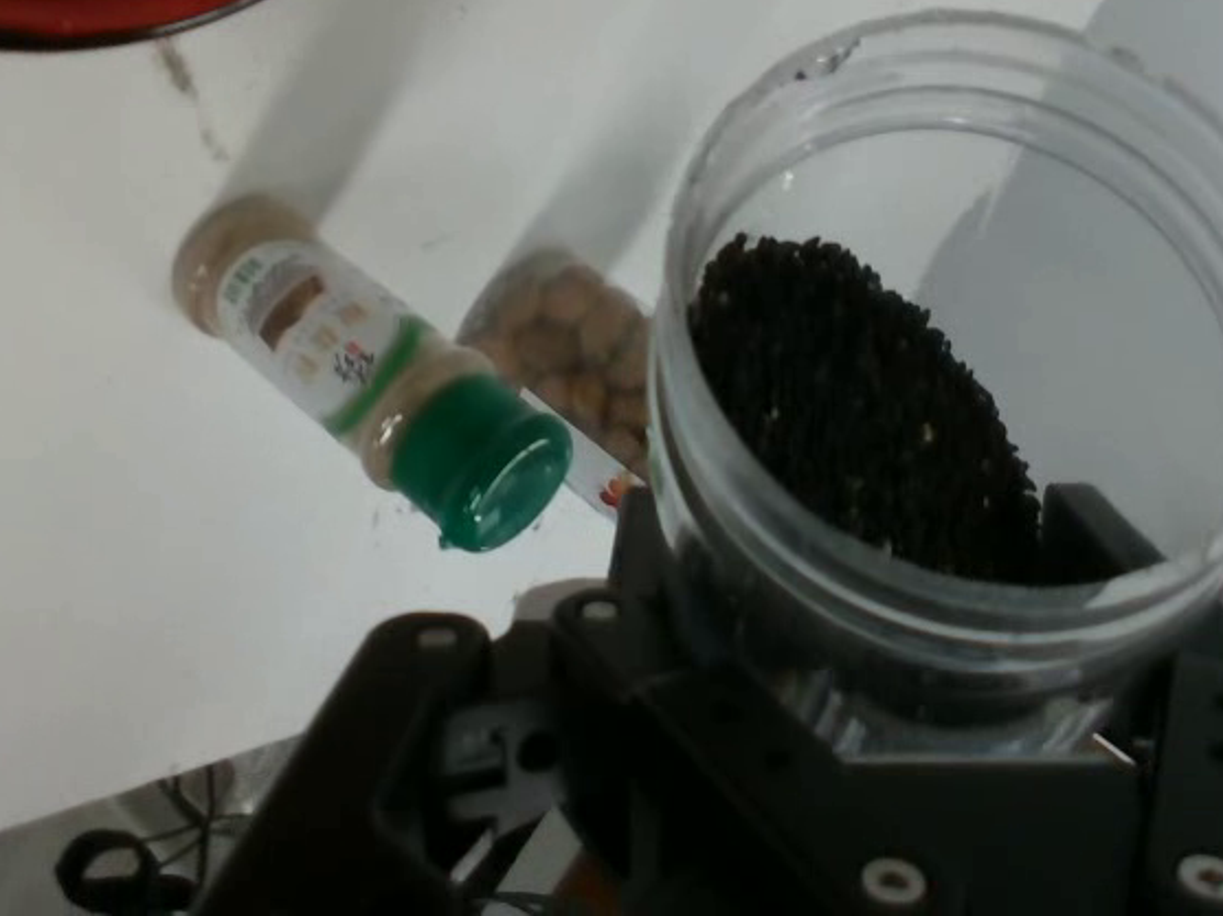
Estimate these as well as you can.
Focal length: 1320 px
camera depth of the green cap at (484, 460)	0.284 m
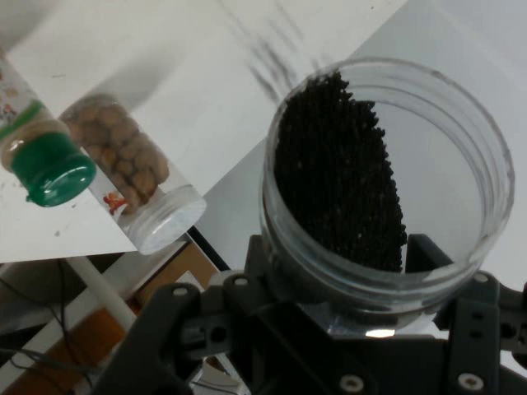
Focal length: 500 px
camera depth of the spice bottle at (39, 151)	0.252 m
